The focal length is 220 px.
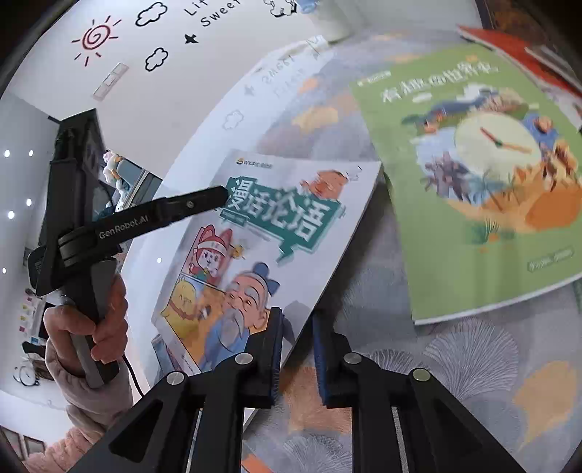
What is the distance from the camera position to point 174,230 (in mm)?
267

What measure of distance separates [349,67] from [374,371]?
0.283 m

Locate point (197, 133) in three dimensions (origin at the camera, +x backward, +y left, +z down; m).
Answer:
(-0.420, 0.216, -0.282)

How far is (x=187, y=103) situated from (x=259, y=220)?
1395mm

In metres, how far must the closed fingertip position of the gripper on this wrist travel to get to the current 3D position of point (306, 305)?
0.018

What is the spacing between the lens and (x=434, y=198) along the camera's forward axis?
0.313 ft

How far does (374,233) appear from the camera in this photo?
11.4 centimetres

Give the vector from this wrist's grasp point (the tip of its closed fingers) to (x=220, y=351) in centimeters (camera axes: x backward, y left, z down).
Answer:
(-1.2, 5.1, 2.9)

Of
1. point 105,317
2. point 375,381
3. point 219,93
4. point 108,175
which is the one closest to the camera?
point 375,381

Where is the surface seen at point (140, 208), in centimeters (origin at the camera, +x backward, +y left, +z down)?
(-13.2, 10.9, -3.6)

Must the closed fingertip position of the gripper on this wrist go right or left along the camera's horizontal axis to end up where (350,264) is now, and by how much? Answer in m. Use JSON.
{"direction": "right", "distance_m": 0.030}

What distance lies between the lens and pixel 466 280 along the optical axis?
0.078m

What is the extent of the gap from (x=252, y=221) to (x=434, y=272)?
0.409 ft

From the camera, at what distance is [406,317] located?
3.61 inches

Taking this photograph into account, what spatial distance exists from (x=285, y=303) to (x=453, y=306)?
0.287ft

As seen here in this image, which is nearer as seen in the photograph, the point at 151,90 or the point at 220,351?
the point at 220,351

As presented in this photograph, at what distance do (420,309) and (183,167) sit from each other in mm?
424

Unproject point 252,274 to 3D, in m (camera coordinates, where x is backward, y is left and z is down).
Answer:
(-0.145, 0.026, 0.011)

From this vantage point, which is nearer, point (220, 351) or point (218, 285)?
point (220, 351)

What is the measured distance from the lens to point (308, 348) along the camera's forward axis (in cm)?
11.4

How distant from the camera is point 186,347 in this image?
0.540 ft

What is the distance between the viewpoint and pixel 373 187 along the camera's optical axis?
11.6 centimetres

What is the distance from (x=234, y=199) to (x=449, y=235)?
0.536 ft

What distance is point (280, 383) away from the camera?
0.114 metres

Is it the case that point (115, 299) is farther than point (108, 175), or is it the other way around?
point (108, 175)

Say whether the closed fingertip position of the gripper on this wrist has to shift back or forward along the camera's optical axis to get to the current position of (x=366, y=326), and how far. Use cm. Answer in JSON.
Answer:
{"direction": "back", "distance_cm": 2.8}

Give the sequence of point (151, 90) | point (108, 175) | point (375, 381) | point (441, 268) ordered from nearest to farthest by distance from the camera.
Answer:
point (375, 381)
point (441, 268)
point (151, 90)
point (108, 175)
